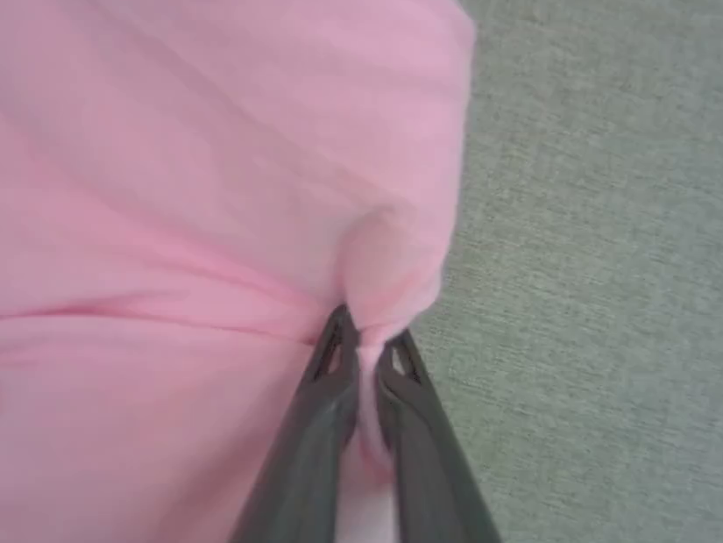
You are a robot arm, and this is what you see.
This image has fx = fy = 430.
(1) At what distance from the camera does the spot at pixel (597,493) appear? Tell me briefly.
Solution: 12.2 centimetres from the camera.
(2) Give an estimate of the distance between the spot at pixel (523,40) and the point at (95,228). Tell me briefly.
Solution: roughly 12.7 centimetres
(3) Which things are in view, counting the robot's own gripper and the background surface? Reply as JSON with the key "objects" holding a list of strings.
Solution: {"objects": ["pink cloth", "dark gripper", "grey-green textured surface"]}
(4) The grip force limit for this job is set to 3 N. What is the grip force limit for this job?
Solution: The grip force limit is 3 N.
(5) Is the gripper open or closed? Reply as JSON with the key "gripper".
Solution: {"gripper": "closed"}
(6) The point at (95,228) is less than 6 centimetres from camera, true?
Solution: no
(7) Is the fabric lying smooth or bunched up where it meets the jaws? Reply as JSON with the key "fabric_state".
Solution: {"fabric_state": "bunched up"}
